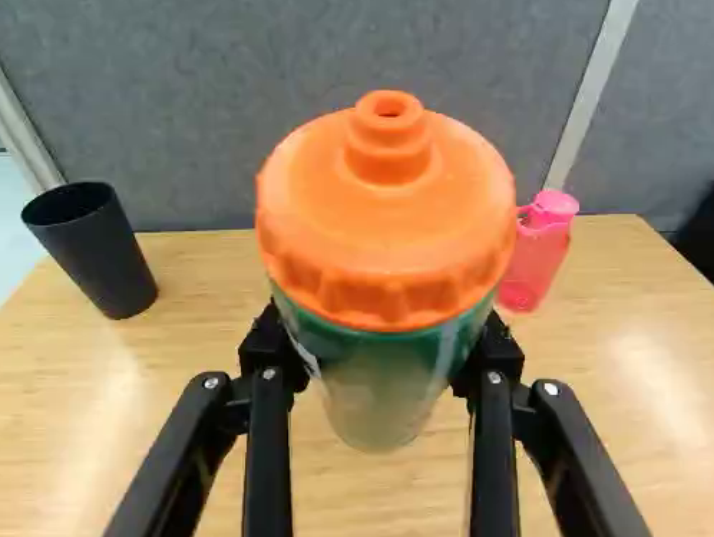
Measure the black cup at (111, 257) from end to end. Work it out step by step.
Physical size ≈ 17.2 cm
Edge pixels: (54, 189), (150, 303)
Size in pixels = √((150 − 54)² + (303 − 189)²) = 149 px
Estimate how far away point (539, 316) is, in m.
0.469
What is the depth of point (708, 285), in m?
0.522
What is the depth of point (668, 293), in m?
0.506
